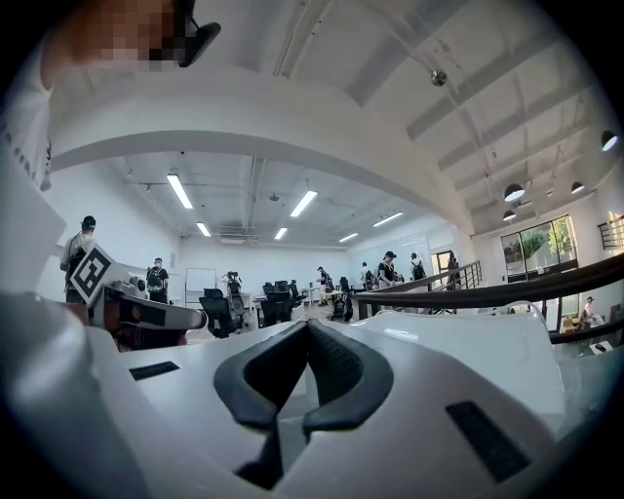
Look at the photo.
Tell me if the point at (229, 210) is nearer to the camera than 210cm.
No
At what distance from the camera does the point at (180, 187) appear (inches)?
82.5in
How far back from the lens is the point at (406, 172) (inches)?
69.9in
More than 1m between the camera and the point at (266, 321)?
Yes
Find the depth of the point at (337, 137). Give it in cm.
126.5cm
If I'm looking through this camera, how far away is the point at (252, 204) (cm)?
418.1cm
